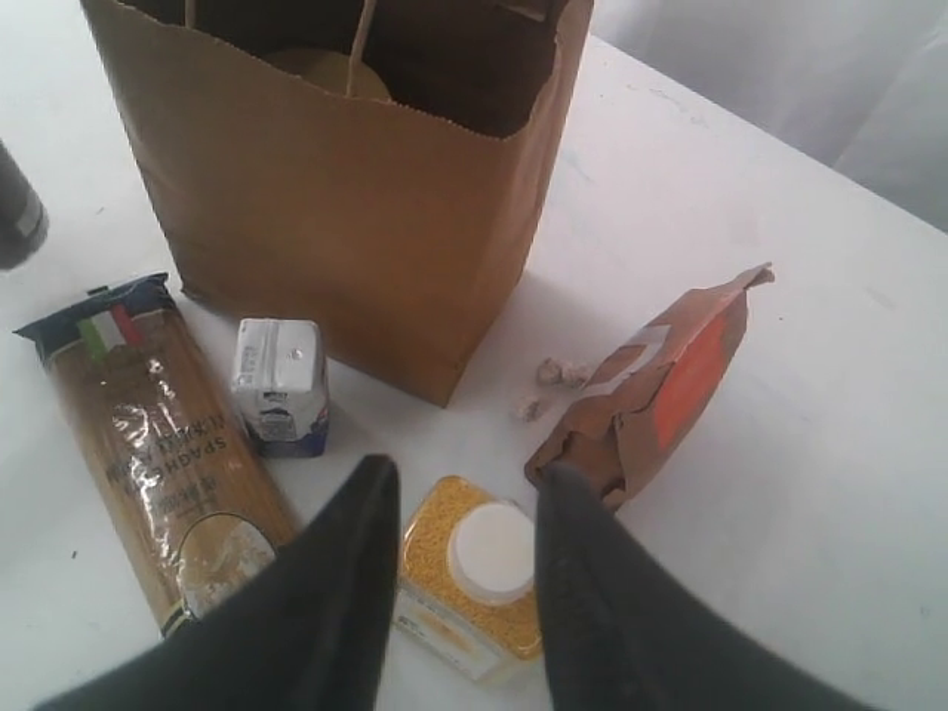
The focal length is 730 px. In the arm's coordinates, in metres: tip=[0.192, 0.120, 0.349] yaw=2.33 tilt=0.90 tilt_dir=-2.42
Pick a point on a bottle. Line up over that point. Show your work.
Bottle: at (471, 573)
Going straight down, the gripper lands at: (419, 696)
Error right in the picture ≈ 0.016 m
Error up in the picture ≈ 0.032 m
Picture right, in the arm's axes = (cos(yaw), sin(yaw)) = (cos(2.33), sin(2.33)) = (-0.688, 0.725)
Picture up, in the arm's axes = (-sin(yaw), cos(yaw)) = (-0.725, -0.688)
Move = error right × picture right + error up × picture up = 0.016 × (-0.688, 0.725) + 0.032 × (-0.725, -0.688) = (-0.034, -0.010) m
New position = tip + move = (0.192, 0.120) + (-0.034, -0.010) = (0.158, 0.110) m
Distance to move = √((-0.034)² + (-0.010)²) = 0.035 m
Lined up before the move (within 0.02 m)? 0.035 ≥ 0.02, so no
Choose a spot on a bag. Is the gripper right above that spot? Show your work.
Bag: at (325, 193)
Going straight down, the gripper lands at: (419, 696)
Error right in the picture ≈ -0.056 m
Error up in the picture ≈ 0.184 m
Picture right, in the arm's axes = (cos(yaw), sin(yaw)) = (cos(2.33), sin(2.33)) = (-0.688, 0.725)
Picture up, in the arm's axes = (-sin(yaw), cos(yaw)) = (-0.725, -0.688)
Move = error right × picture right + error up × picture up = -0.056 × (-0.688, 0.725) + 0.184 × (-0.725, -0.688) = (-0.095, -0.167) m
New position = tip + move = (0.192, 0.120) + (-0.095, -0.167) = (0.097, -0.047) m
Distance to move = √((-0.095)² + (-0.167)²) = 0.192 m
Lined up (within 0.02 m)? 0.192 ≥ 0.02, so no
